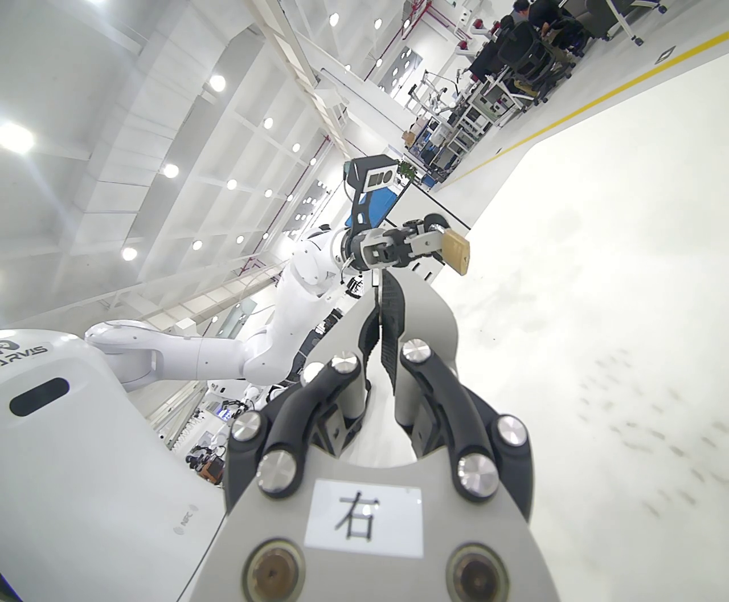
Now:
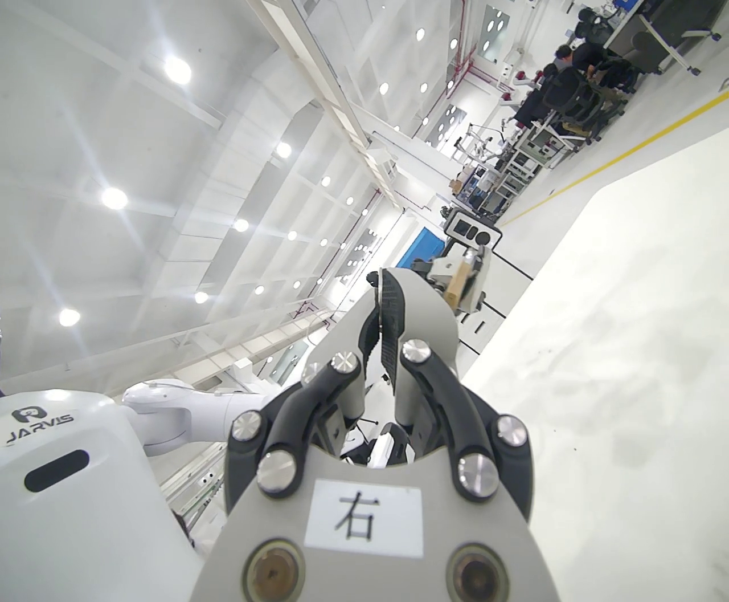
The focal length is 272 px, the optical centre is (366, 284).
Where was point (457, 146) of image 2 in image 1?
[411, 94]
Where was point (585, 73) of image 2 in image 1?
[539, 31]
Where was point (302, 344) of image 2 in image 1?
[249, 302]
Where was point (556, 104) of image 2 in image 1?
[509, 59]
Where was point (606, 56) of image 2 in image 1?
[561, 15]
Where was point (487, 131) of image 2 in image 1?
[442, 81]
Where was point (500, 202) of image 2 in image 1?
[451, 158]
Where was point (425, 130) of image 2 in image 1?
[379, 73]
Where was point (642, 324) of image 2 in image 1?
[549, 254]
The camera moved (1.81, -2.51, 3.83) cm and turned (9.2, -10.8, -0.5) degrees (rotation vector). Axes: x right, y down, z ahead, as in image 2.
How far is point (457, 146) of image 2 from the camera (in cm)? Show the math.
Match in image 1: (411, 94)
Lens distortion: small
Corrected for the turn = (411, 94) rotated by (-9.2, 10.8, 0.5) degrees = (461, 146)
Shift in x = 461 - 457 = 4 px, too small to triangulate
Depth ≈ 570.9 cm
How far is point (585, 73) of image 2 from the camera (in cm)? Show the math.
Match in image 1: (539, 31)
Lens distortion: too large to triangulate
Depth ≈ 339.9 cm
